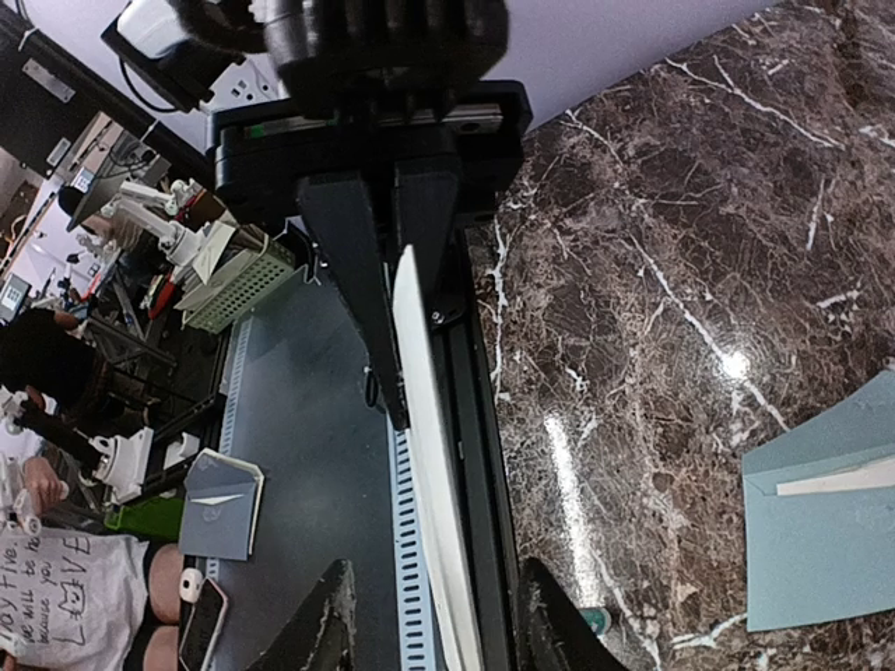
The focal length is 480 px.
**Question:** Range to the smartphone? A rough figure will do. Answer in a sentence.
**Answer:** That's 0.53 metres.

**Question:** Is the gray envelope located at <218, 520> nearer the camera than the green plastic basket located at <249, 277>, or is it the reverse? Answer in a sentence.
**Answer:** The gray envelope is closer.

